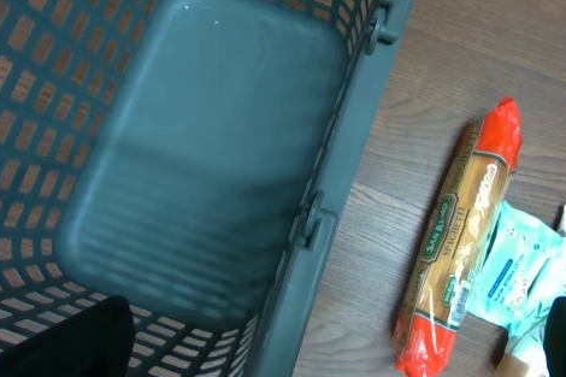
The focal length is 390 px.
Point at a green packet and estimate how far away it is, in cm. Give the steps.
Location: (525, 243)
Edges: (484, 320), (535, 217)
Size in pixels = sqrt((535 - 484)**2 + (320 - 217)**2) = 115 px
Real size ~ 12.6 cm
Depth = focal length * real size / size in pixels = 390 * 12.6 / 115 = 42.7 cm
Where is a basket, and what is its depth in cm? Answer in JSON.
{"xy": [166, 84], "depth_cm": 44.2}
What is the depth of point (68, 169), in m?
0.384
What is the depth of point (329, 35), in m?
0.454
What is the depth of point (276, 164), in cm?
43.3
